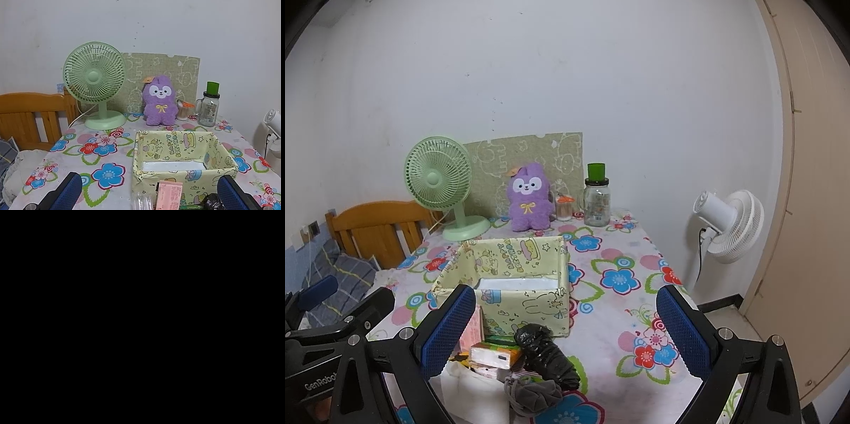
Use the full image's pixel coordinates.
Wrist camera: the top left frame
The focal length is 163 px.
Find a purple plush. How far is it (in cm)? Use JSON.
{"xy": [160, 101], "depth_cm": 64.3}
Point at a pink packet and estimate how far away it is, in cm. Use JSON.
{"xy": [168, 201], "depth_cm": 25.4}
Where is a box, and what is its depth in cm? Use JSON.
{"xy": [184, 154], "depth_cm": 41.3}
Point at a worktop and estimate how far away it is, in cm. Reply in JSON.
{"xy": [100, 154], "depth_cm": 46.4}
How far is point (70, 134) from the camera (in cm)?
56.4
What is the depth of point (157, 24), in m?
0.613
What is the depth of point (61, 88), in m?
0.705
